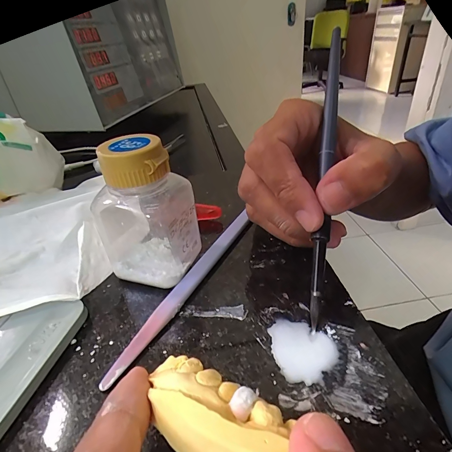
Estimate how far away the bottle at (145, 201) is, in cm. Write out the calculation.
Opposite edges: (138, 133), (163, 288)
Physical size across the view ≈ 8.1 cm
Apparent size = sqrt((163 - 138)^2 + (288 - 133)^2) = 157 px
Focal length ≈ 300 px
Distance = focal length * physical size / apparent size = 300 * 8.1 / 157 = 15.5 cm
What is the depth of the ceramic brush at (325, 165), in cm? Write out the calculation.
Opposite edges: (339, 27), (311, 330)
Physical size across the view ≈ 15.5 cm
Apparent size = sqrt((339 - 311)^2 + (330 - 27)^2) = 304 px
Distance = focal length * physical size / apparent size = 300 * 15.5 / 304 = 15.3 cm
